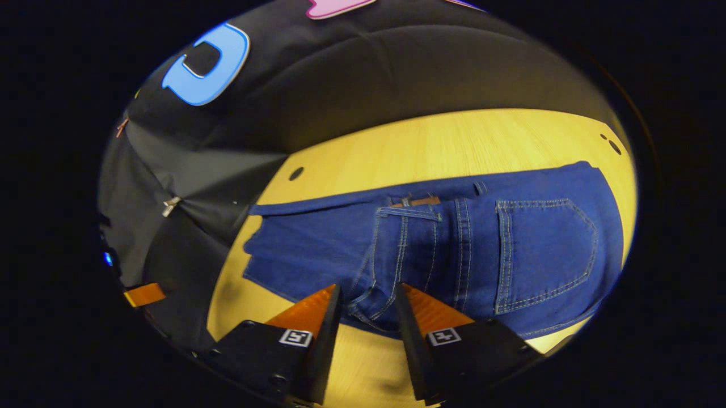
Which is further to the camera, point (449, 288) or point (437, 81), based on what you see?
point (437, 81)

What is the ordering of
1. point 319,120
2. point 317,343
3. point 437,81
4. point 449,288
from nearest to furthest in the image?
point 317,343
point 449,288
point 437,81
point 319,120

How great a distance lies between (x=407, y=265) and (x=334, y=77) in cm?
36.7

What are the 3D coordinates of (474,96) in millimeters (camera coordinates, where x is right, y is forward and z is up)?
(219, 242, 253)

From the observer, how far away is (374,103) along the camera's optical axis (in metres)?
0.31

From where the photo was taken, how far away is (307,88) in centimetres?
27.5

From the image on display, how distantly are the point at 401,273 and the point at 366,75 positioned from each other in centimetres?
35.8

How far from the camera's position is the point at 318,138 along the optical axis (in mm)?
432

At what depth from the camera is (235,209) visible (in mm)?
622

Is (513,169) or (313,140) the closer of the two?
(513,169)

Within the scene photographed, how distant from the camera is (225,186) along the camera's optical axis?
0.52 m

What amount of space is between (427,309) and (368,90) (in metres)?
0.38

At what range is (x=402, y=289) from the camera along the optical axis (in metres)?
0.12

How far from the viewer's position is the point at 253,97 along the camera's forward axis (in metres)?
0.28

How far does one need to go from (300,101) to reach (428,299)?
0.43 m

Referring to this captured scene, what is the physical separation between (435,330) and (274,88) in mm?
465

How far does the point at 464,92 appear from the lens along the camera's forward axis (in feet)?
0.79

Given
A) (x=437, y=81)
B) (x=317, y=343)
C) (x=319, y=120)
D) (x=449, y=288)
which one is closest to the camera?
(x=317, y=343)

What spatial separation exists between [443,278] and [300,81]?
0.43m

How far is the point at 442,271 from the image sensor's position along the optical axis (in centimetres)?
16.4

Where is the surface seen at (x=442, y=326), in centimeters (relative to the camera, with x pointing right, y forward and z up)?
(4.2, 7.1, -7.1)

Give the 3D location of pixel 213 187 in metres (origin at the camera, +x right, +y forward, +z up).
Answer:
(-0.557, 0.495, 0.087)

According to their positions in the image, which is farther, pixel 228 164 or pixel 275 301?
pixel 228 164
